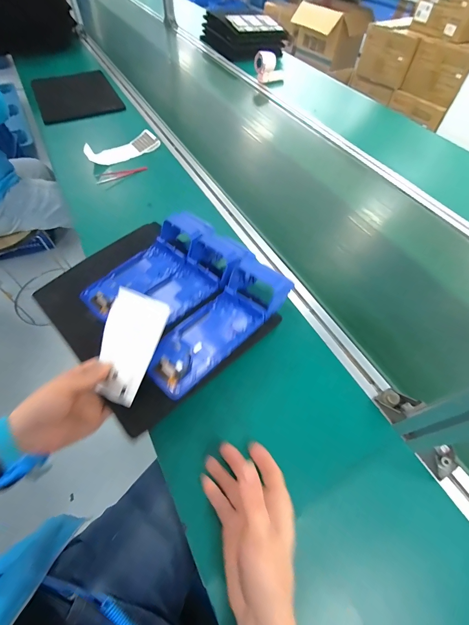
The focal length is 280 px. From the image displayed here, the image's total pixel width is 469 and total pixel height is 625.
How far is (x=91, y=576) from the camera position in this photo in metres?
0.38

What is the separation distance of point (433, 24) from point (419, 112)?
329 millimetres

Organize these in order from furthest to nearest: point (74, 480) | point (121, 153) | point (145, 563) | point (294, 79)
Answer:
point (294, 79)
point (74, 480)
point (121, 153)
point (145, 563)

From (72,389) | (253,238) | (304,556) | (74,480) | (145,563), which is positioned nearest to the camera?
(72,389)

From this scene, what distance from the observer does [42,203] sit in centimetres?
105.0

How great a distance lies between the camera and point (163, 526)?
1.345ft

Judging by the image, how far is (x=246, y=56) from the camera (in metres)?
1.26

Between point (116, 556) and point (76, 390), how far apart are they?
24.5cm

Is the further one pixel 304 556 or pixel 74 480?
pixel 74 480

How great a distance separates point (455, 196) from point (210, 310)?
1.81 meters

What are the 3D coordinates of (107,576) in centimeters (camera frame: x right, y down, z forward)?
(-16.7, 34.6, 37.0)

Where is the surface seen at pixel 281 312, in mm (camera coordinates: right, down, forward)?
(82, 0, 497)

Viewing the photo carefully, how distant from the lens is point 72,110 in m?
1.12

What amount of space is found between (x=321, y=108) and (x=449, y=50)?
629 millimetres

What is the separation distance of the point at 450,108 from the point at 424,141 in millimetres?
194

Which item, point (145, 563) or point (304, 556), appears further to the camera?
point (304, 556)

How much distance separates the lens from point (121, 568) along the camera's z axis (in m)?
0.38

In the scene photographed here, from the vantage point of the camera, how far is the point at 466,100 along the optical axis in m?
1.29

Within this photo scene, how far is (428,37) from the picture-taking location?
1319 millimetres

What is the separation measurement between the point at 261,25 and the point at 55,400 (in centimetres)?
162.7

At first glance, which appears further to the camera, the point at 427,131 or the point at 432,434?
the point at 427,131

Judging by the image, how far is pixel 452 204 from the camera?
1590mm

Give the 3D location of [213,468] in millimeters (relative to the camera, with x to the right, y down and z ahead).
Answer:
(-25, 192, 348)
